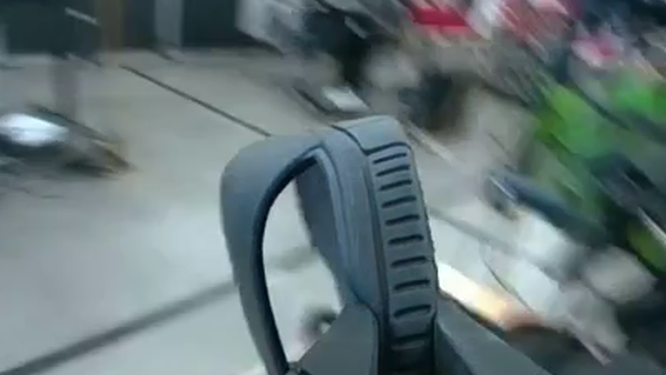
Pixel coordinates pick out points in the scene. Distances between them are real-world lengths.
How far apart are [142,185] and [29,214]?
610 millimetres

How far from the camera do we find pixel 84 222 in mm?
2573

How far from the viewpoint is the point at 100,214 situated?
2679 mm

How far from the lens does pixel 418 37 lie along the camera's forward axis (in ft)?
14.801

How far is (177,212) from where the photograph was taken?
2827mm

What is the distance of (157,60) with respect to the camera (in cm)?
563.8

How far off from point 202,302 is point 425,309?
2171 millimetres

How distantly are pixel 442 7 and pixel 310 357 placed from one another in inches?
180.08

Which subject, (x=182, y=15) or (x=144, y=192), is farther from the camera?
(x=182, y=15)

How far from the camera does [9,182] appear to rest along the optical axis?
9.217 ft

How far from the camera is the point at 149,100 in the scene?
4479mm

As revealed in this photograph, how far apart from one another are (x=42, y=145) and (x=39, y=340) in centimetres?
175.7

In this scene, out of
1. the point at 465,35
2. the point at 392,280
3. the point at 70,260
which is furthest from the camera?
the point at 465,35

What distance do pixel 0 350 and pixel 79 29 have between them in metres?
1.941

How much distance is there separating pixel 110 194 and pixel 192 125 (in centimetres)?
131.5

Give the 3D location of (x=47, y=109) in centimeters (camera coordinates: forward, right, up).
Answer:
(356.5, -184.0, 49.8)

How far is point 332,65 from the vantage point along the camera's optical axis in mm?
5022

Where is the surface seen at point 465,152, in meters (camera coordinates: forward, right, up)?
(4.039, 0.991, 0.255)

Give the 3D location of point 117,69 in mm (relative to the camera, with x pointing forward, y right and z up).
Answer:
(5232, -2029, 1103)

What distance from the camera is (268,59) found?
216.65 inches

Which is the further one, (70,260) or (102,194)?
(102,194)

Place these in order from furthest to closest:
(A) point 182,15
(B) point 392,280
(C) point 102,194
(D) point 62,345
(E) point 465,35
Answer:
(A) point 182,15
(E) point 465,35
(C) point 102,194
(D) point 62,345
(B) point 392,280

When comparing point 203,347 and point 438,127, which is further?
point 438,127
